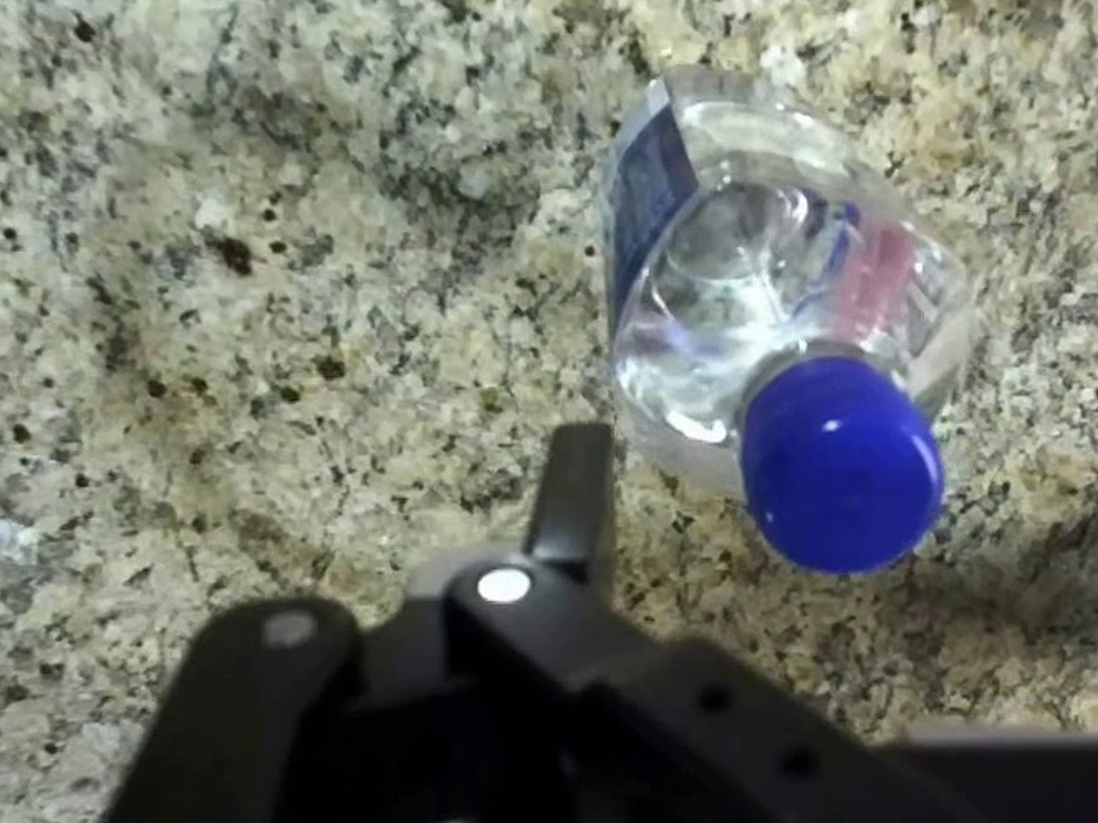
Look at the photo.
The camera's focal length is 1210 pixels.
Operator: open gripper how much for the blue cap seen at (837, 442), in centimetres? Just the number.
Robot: 3.0
